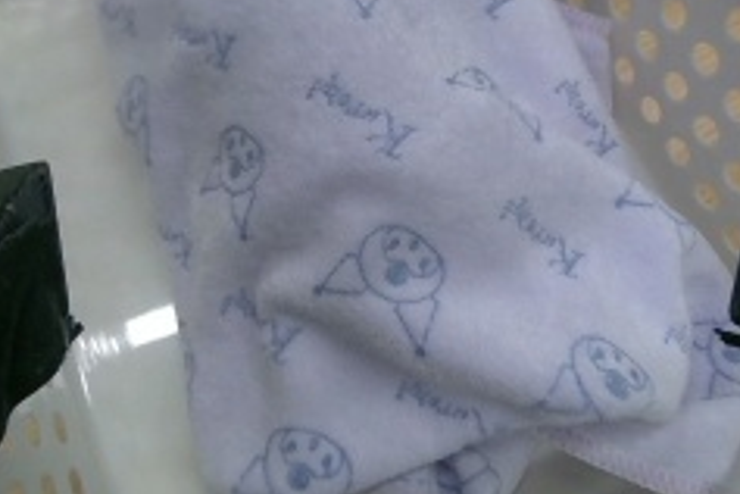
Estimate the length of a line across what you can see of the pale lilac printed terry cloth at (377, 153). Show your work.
True size: about 13.1 cm
Edges: (158, 209), (600, 97)
Apparent size = sqrt((600 - 158)^2 + (209 - 97)^2) = 456 px
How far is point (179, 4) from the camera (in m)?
0.187
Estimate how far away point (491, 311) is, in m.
0.152
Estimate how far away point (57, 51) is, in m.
0.244
